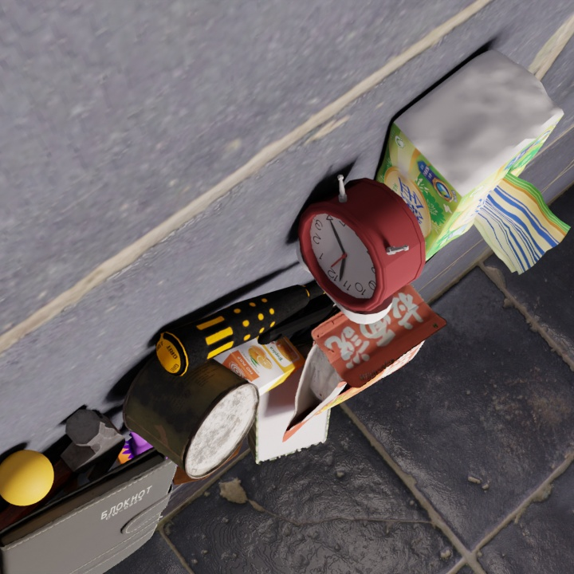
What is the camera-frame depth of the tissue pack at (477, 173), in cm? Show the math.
Opposite edges: (508, 58), (509, 269)
Real span parallel to the image plane ≈ 17.3 cm
Span in the image = √((509 - 508)² + (269 - 58)²) = 211 px
Focal length ≈ 730 px
Distance = focal length · real span / span in the image = 730 · 17.3 / 211 = 59.9 cm
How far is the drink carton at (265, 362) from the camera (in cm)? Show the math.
Opposite edges: (241, 377), (286, 337)
Real span parallel to the image plane ≈ 6.7 cm
Span in the image = √((286 - 241)² + (377 - 337)²) = 60 px
Distance = focal length · real span / span in the image = 730 · 6.7 / 60 = 81.5 cm
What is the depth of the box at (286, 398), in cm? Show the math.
Opposite edges: (311, 348), (311, 446)
Real span parallel to the image plane ≈ 13.3 cm
Span in the image = 446 - 348 = 98 px
Distance = focal length · real span / span in the image = 730 · 13.3 / 98 = 99.1 cm
